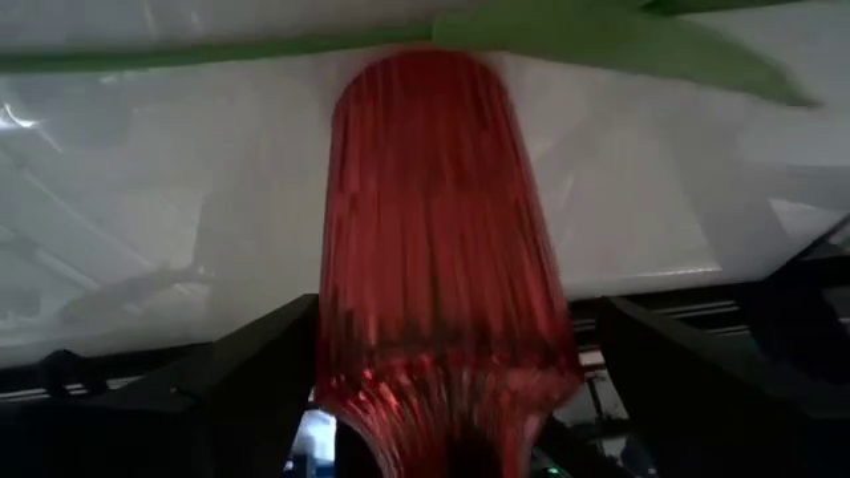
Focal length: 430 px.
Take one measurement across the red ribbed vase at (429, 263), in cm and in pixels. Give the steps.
Physical size ≈ 5.3 cm
Edges: (322, 263), (555, 263)
Size in the image = 555 - 322 = 233 px
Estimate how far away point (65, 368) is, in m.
0.27
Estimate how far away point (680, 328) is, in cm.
8.5
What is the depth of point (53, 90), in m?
0.12
